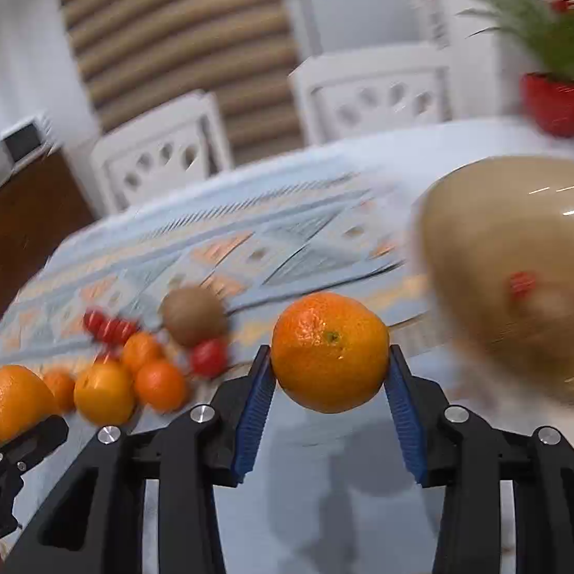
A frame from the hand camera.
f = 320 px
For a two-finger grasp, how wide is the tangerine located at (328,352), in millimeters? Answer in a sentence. The tangerine located at (328,352) has a width of 42 mm.
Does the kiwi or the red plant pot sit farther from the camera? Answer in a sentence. Out of the kiwi and the red plant pot, the one further from the camera is the red plant pot.
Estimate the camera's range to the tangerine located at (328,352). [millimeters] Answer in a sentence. Along the camera's viewing axis, the tangerine located at (328,352) is 101 mm out.
